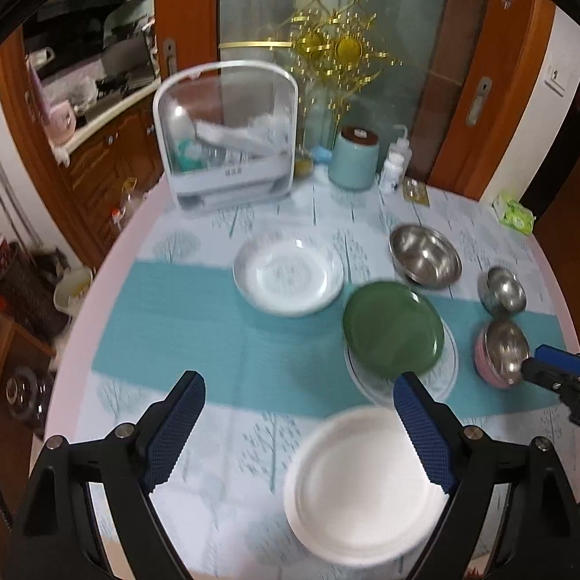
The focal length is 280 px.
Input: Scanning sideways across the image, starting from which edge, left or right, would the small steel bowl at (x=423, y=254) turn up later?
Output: left
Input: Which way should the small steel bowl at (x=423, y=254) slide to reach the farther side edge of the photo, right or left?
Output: left
